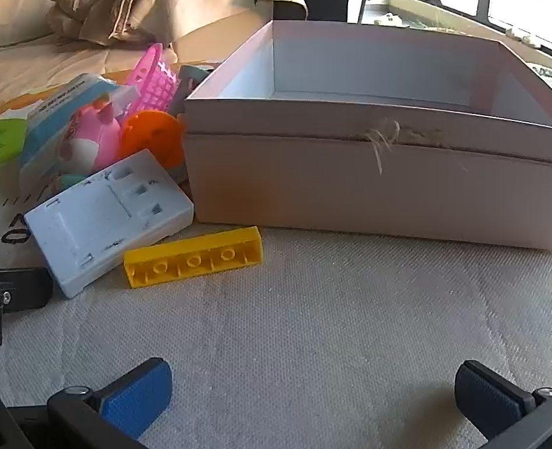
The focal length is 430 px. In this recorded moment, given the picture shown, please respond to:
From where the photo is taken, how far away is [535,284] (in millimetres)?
177

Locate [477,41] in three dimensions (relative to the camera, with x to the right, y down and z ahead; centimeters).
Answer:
(16.1, -15.4, 30.7)

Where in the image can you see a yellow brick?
(193, 255)

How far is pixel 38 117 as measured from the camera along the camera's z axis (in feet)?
0.854

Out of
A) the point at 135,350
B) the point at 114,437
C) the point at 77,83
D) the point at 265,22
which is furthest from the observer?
the point at 265,22

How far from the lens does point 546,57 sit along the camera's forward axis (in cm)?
201.3

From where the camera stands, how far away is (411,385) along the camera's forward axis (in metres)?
0.142

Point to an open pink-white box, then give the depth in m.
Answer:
(388, 172), 0.189 m

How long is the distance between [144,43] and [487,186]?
90.9cm

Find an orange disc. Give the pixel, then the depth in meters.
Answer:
(149, 137), 0.227 meters

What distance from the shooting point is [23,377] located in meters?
0.151

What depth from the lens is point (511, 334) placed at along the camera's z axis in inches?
6.14

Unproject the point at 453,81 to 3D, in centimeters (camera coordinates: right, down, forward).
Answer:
(14.8, -12.5, 33.4)

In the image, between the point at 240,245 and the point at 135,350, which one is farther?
the point at 240,245

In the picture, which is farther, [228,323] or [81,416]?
[228,323]

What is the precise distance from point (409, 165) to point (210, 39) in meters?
0.836

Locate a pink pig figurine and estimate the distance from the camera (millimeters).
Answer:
(89, 139), 218 millimeters

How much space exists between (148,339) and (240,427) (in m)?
0.055

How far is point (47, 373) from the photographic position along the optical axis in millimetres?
153

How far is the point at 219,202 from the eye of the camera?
21.4 cm

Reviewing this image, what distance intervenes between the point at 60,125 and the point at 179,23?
0.700m

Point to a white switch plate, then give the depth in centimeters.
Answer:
(110, 217), 19.7 centimeters

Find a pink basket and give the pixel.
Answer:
(152, 79)
